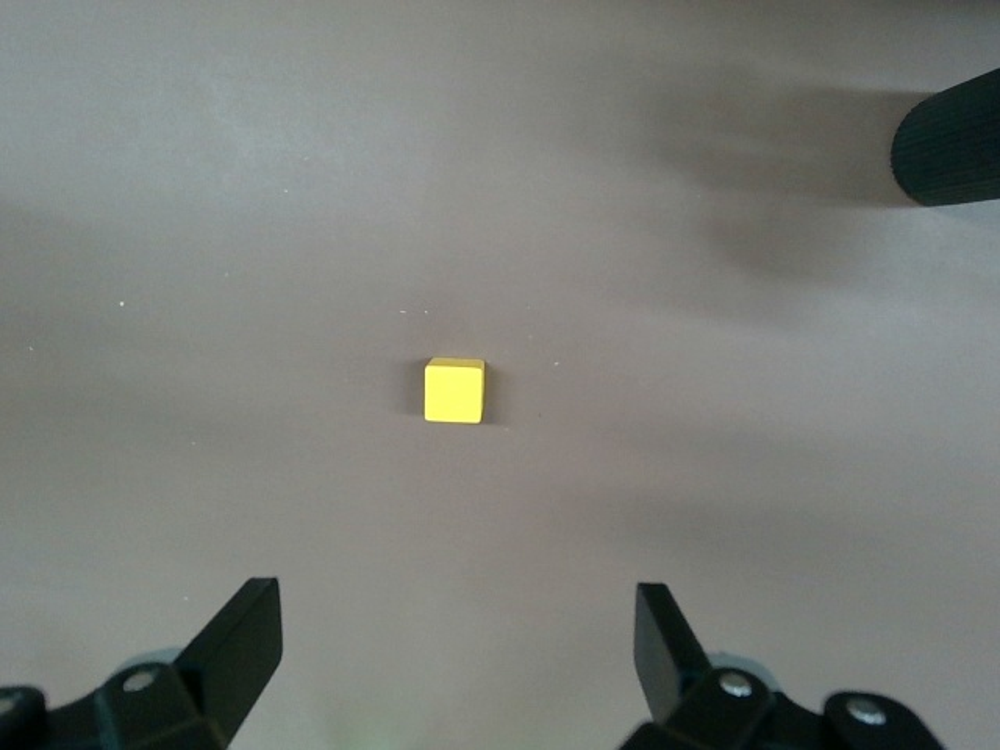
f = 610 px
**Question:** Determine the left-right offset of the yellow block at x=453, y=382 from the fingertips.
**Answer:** left by 2.9 centimeters

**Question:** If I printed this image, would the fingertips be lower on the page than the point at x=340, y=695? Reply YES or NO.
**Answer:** NO

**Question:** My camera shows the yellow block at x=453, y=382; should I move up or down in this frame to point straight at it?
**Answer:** up

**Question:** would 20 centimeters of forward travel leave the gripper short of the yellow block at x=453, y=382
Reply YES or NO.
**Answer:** YES

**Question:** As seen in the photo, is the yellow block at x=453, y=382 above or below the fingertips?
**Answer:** above

